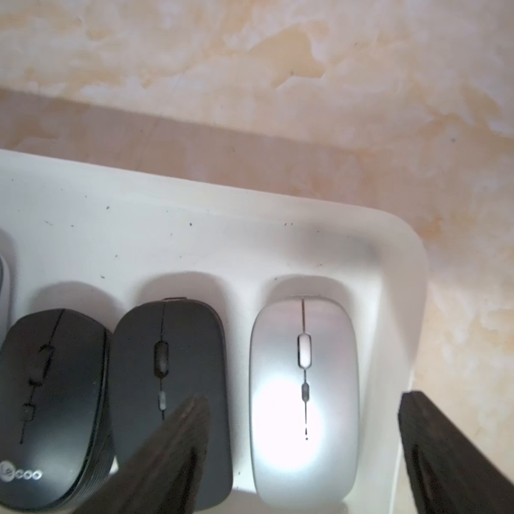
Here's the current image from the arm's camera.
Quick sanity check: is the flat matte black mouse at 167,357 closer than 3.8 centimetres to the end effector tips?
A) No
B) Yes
A
